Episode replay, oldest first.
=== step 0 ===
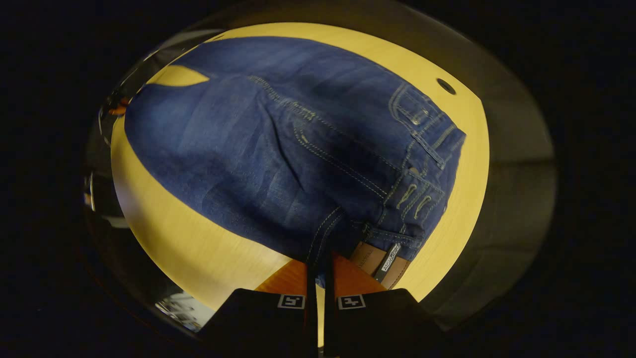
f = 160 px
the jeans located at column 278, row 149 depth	142 millimetres
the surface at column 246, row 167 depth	139 millimetres
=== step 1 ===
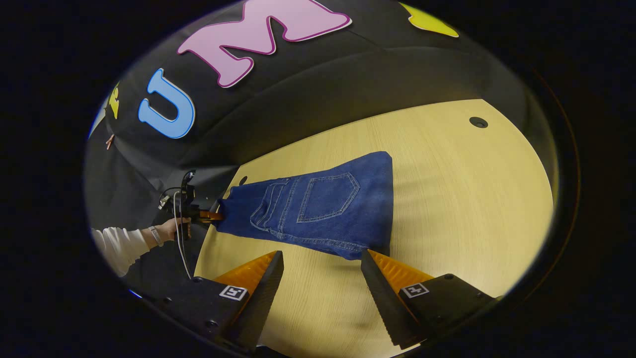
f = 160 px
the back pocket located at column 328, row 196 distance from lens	316 millimetres
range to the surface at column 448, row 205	201 millimetres
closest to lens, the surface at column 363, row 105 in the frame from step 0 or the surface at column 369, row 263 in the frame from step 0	The surface at column 369, row 263 in the frame from step 0
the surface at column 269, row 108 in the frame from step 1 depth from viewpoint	406 millimetres
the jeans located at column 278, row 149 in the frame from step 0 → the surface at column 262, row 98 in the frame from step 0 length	75 millimetres
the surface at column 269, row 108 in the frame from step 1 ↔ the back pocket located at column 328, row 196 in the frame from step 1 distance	336 millimetres
